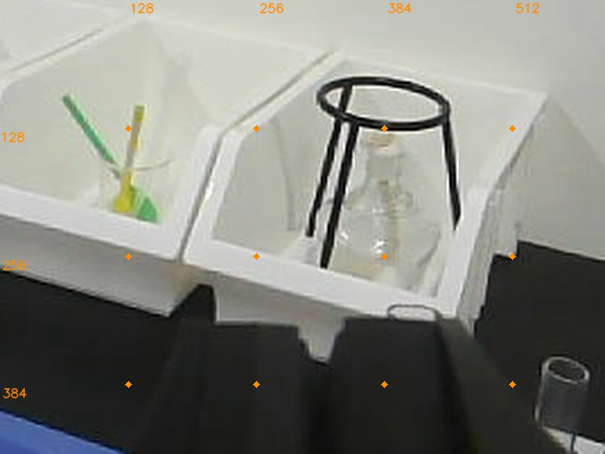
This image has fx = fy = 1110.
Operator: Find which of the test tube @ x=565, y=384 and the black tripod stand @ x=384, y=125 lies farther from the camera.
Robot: black tripod stand
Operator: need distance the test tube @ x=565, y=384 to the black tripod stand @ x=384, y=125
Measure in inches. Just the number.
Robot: 10.8
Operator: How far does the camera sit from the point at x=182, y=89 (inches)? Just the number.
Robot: 32.7
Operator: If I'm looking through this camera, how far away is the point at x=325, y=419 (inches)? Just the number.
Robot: 3.9
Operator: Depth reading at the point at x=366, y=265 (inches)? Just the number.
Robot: 26.7
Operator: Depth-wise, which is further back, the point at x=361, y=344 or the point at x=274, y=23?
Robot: point at x=274, y=23
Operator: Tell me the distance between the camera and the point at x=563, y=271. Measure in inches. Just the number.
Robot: 29.9
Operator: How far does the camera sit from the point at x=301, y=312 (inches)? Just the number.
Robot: 24.5
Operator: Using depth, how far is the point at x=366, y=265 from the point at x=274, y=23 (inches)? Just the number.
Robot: 8.5
